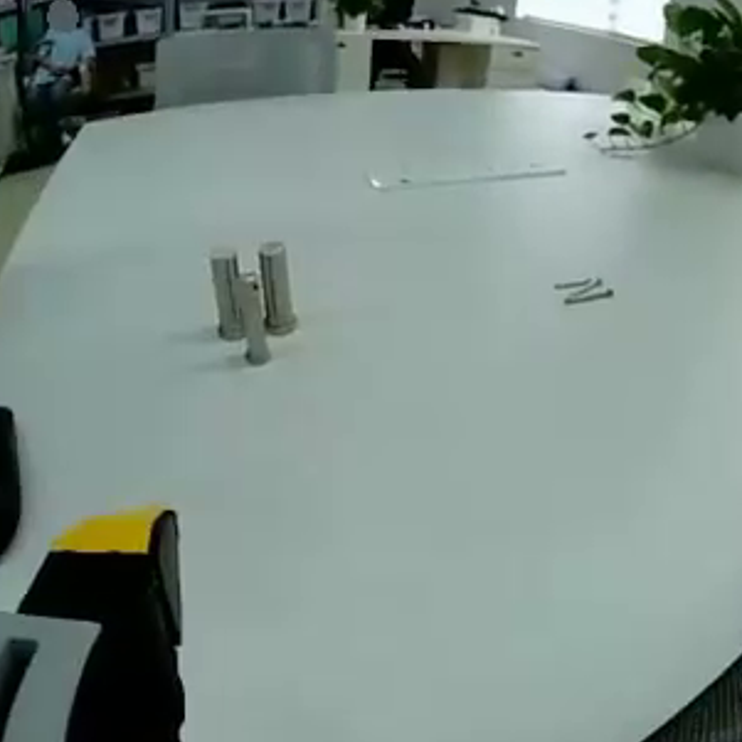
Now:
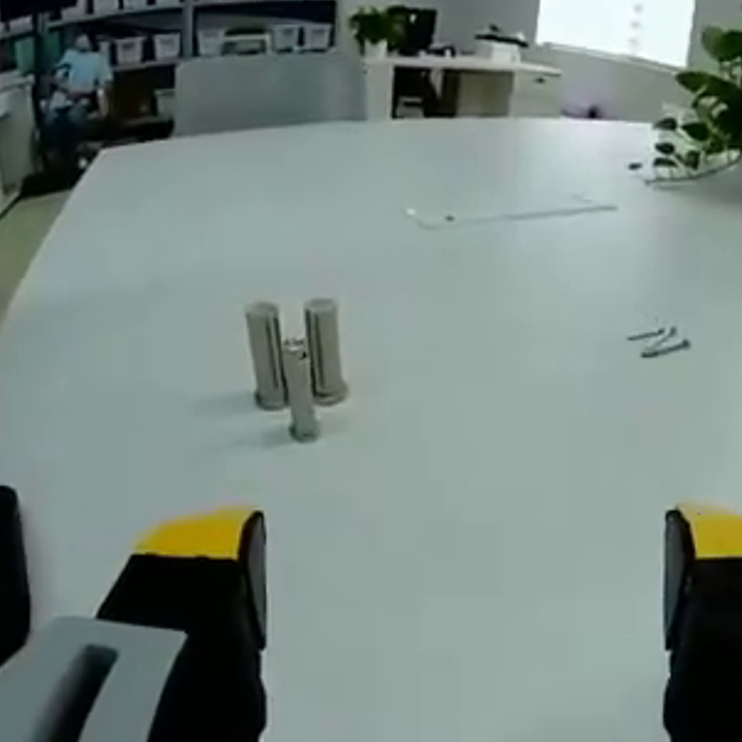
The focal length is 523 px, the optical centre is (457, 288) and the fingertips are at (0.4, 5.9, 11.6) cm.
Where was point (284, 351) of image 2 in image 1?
[239, 285]
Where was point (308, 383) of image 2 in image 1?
[261, 316]
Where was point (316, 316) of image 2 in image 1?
[269, 257]
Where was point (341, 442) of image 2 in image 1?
[291, 369]
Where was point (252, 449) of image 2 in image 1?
[212, 373]
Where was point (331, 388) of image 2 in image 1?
[282, 320]
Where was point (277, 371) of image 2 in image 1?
[235, 306]
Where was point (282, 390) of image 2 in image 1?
[239, 323]
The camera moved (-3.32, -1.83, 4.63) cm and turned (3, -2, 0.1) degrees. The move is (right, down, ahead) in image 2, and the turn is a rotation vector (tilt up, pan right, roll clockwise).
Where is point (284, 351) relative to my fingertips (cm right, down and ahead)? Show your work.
In image 1: (239, 285)
Lens distortion: too large to triangulate
Depth by eye ≈ 26.0 cm
Right of the camera ≈ -9.0 cm
Down from the camera ≈ 3.2 cm
Offset = (right, down, depth) - fingertips = (-9.0, 3.2, 26.0) - (0.4, 5.9, 11.6) = (-9.4, -2.7, 14.4) cm
If I closed now, would that point be between the fingertips? no
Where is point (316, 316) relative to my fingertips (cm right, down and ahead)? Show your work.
In image 1: (269, 257)
Lens distortion: too large to triangulate
Depth by eye ≈ 28.7 cm
Right of the camera ≈ -7.9 cm
Down from the camera ≈ 1.6 cm
Offset = (right, down, depth) - fingertips = (-7.9, 1.6, 28.7) - (0.4, 5.9, 11.6) = (-8.3, -4.3, 17.1) cm
If I closed now, would that point be between the fingertips? no
